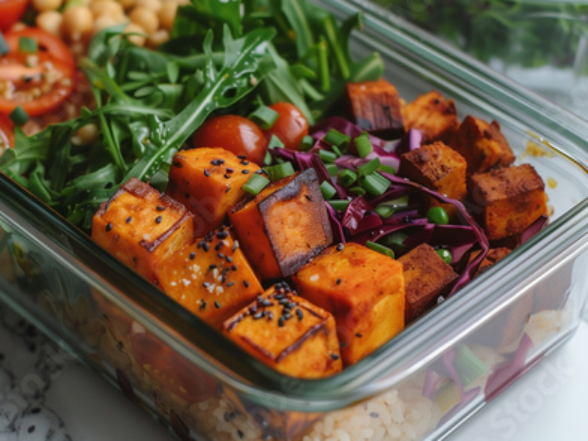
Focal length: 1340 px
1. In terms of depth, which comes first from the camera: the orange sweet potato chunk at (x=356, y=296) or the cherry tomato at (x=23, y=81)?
orange sweet potato chunk
